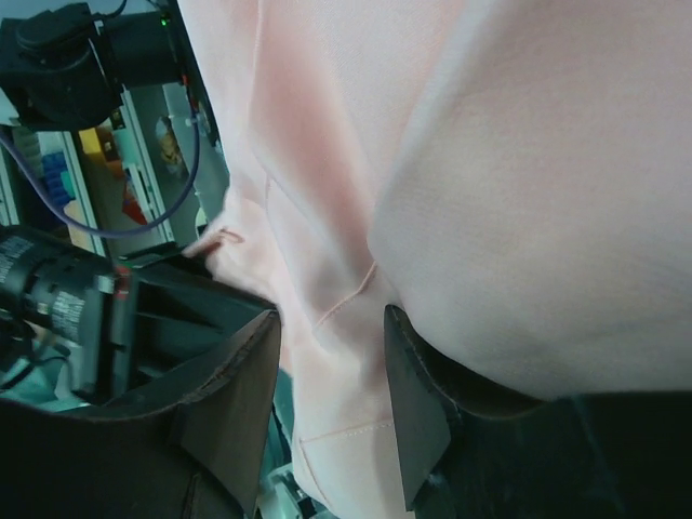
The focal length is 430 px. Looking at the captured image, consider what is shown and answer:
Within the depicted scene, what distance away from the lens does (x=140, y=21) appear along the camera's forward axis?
0.376 metres

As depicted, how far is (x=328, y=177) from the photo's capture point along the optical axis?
0.143 m

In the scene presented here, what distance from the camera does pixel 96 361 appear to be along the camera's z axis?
24.5cm

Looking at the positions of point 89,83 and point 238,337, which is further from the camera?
point 89,83

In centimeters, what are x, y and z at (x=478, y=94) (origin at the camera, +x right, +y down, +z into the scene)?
(2.5, -3.2, 8.0)

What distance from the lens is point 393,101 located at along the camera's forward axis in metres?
0.112

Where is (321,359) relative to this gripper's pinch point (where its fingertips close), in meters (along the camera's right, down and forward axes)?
(-0.005, 0.018, 0.015)

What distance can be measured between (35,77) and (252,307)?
0.967 ft

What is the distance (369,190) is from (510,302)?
6.2 centimetres

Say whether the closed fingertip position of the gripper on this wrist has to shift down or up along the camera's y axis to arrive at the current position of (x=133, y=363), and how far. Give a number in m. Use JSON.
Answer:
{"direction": "down", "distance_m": 0.039}

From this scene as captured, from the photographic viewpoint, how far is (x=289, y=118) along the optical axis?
0.146 meters

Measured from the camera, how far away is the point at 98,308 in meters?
0.242

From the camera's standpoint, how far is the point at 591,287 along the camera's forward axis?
2.88 inches

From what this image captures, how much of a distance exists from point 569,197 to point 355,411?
110mm

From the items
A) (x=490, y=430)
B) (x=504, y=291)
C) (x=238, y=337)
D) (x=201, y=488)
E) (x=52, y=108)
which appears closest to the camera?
(x=490, y=430)

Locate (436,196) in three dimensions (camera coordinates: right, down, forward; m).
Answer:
(0.020, -0.015, 0.099)

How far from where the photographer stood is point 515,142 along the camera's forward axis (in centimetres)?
7.8

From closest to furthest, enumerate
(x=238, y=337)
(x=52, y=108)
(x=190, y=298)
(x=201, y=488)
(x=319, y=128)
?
(x=201, y=488) < (x=238, y=337) < (x=319, y=128) < (x=190, y=298) < (x=52, y=108)

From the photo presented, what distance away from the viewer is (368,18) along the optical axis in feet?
0.353

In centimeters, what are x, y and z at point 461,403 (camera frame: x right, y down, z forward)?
(1.8, 2.3, 6.8)

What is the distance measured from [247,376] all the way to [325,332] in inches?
2.66

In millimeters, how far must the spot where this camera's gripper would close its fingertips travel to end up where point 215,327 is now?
113

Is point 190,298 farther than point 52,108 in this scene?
No

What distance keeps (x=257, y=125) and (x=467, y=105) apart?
0.089 meters

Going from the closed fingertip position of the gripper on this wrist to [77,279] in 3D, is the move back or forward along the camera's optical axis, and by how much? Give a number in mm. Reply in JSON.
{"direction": "forward", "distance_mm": 106}

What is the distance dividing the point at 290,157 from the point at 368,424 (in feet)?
0.324

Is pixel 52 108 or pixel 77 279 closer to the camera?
pixel 77 279
